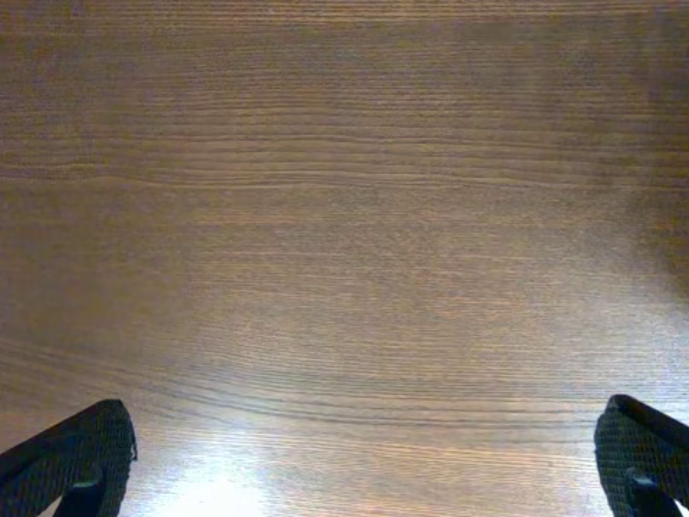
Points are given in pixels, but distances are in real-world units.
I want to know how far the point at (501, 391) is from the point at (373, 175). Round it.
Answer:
The distance separating the point at (501, 391) and the point at (373, 175) is roughly 7 inches.
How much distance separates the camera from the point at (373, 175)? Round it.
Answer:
In this image, the depth of the point at (373, 175) is roughly 12 inches.
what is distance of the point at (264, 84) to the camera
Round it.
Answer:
The estimated depth of the point at (264, 84) from the camera is 12 inches.
